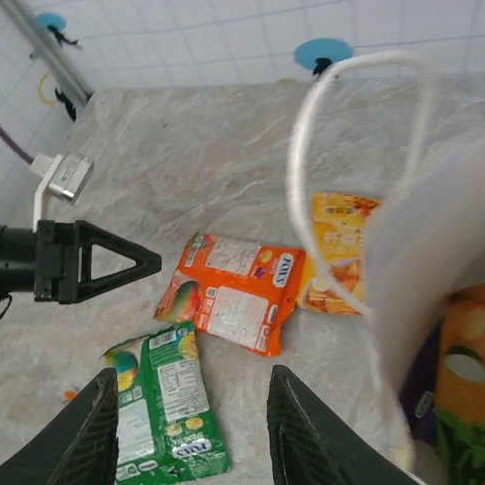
Operator: Does the green packet seen at (x=172, y=444) lie within 0.2 m of the gripper's fingertips in a direct line?
Robot: no
Operator: moving the orange-yellow packet seen at (x=234, y=287) right: does that increase its distance from the gripper?
Robot: yes
Operator: For moving the orange-yellow packet seen at (x=234, y=287) to the green packet seen at (x=172, y=444), state the direction in the image: up or down.
Robot: down
Operator: Does moving the gripper forward 0.58 m result in the fingertips passing the orange-yellow packet seen at (x=234, y=287)?
Robot: yes
